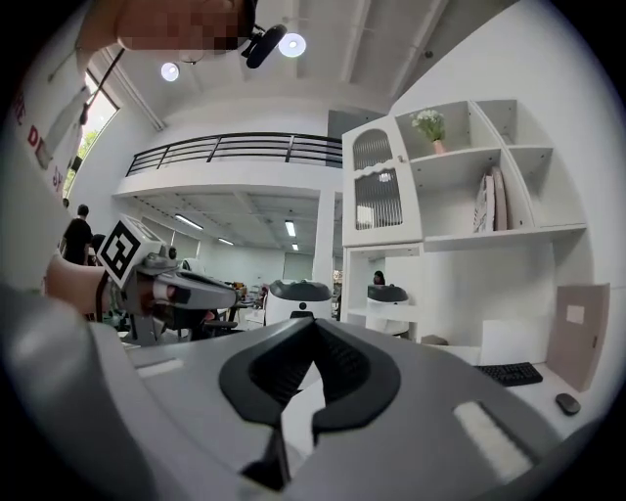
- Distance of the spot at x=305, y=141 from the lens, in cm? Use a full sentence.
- From the viewpoint of this photo, the spot at x=305, y=141 is 243.0 cm away.
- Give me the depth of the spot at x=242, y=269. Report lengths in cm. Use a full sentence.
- The spot at x=242, y=269 is at a depth of 488.1 cm.
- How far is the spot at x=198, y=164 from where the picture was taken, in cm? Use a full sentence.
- The z-distance from the camera to the spot at x=198, y=164 is 199.9 cm.
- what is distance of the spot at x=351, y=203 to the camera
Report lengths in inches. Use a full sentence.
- The spot at x=351, y=203 appears at a camera distance of 23.9 in.
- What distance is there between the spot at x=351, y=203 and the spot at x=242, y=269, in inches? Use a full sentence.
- A string stretched from the spot at x=351, y=203 to the spot at x=242, y=269 would measure 202.5 in.
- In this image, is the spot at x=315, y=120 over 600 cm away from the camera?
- nope
